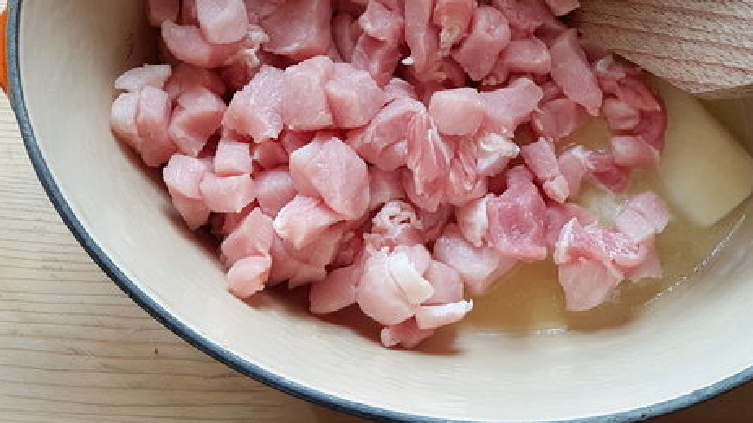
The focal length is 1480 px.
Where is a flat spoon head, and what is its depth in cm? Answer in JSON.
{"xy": [683, 10], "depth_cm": 48.8}
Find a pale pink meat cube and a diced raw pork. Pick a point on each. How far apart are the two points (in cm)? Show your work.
Pale pink meat cube: at (422, 26), depth ≈ 49.2 cm
Diced raw pork: at (574, 72), depth ≈ 50.7 cm
Difference across the image ≈ 5.4 cm
Depth difference = 50.7 - 49.2 = 1.5 cm
Straight-line distance = sqrt(difference across the image^2 + depth difference^2) = sqrt(5.4^2 + 1.5^2) = 5.6 cm
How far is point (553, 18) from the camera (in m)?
0.517
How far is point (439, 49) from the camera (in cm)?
49.5
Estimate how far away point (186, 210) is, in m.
0.468
